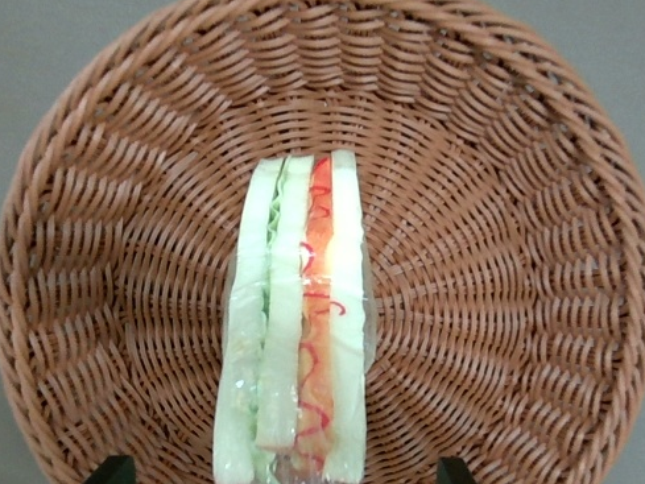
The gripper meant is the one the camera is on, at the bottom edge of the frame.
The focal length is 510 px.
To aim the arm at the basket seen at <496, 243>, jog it 9.8 centimetres to the right and 6.5 centimetres up.
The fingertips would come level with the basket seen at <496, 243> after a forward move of 10.7 centimetres.
